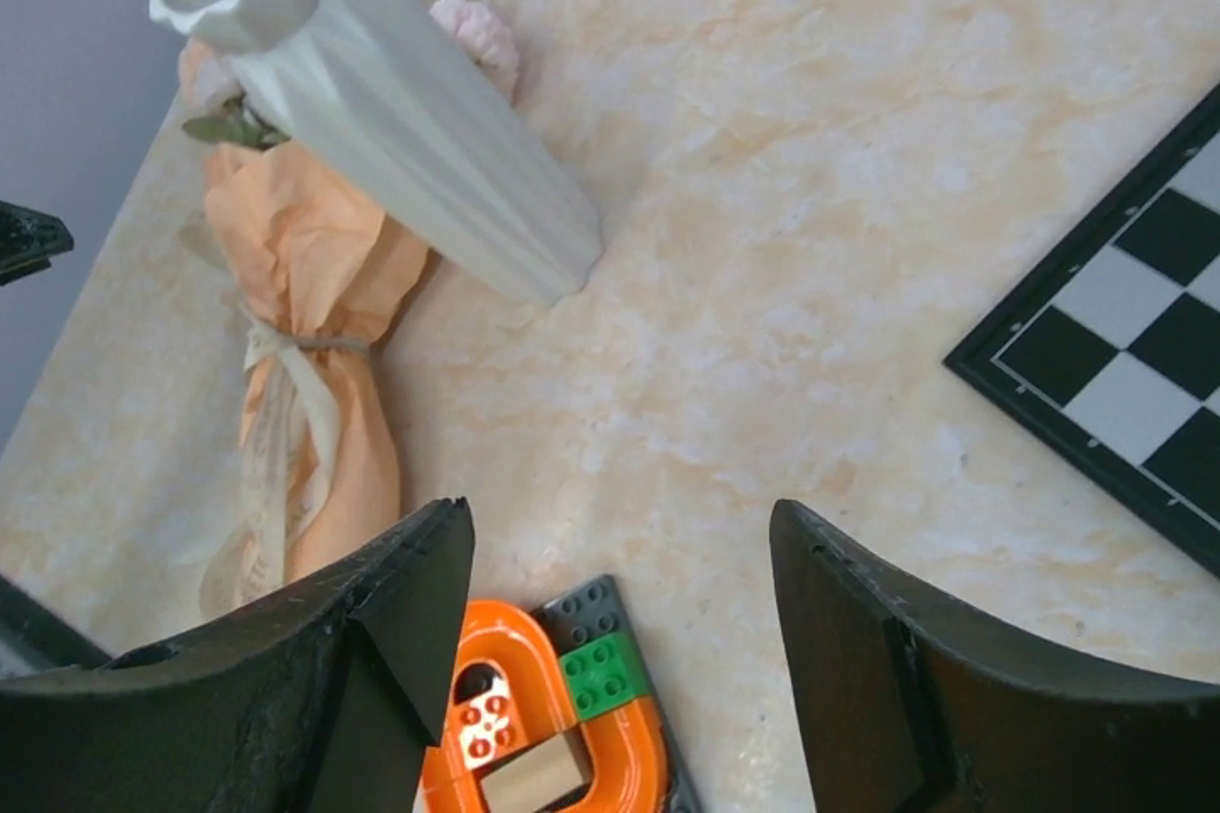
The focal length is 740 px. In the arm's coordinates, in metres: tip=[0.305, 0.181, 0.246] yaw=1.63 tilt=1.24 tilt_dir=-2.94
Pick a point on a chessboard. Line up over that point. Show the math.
Chessboard: at (1159, 351)
Where the gripper would land: (799, 606)
Error right in the picture ~ 0.162 m
Error up in the picture ~ 0.097 m
Picture right, in the arm's axes = (cos(yaw), sin(yaw)) = (cos(1.63), sin(1.63)) = (-0.059, 0.998)
Picture up, in the arm's axes = (-sin(yaw), cos(yaw)) = (-0.998, -0.059)
Move = error right * picture right + error up * picture up = 0.162 * (-0.059, 0.998) + 0.097 * (-0.998, -0.059) = (-0.106, 0.156) m
New position = tip + move = (0.305, 0.181) + (-0.106, 0.156) = (0.199, 0.337) m
Distance to move = sqrt((-0.106)**2 + 0.156**2) = 0.189 m
Lined up before moving (within 0.02 m)? 0.189 >= 0.02, so no
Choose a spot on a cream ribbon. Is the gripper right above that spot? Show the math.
Cream ribbon: at (282, 422)
Where the gripper would land: (799, 606)
Error right in the picture ~ -0.264 m
Error up in the picture ~ 0.099 m
Picture right, in the arm's axes = (cos(yaw), sin(yaw)) = (cos(1.63), sin(1.63)) = (-0.059, 0.998)
Picture up, in the arm's axes = (-sin(yaw), cos(yaw)) = (-0.998, -0.059)
Move = error right * picture right + error up * picture up = -0.264 * (-0.059, 0.998) + 0.099 * (-0.998, -0.059) = (-0.083, -0.269) m
New position = tip + move = (0.305, 0.181) + (-0.083, -0.269) = (0.222, -0.088) m
Distance to move = sqrt((-0.083)**2 + (-0.269)**2) = 0.282 m
Lined up (within 0.02 m)? 0.282 >= 0.02, so no
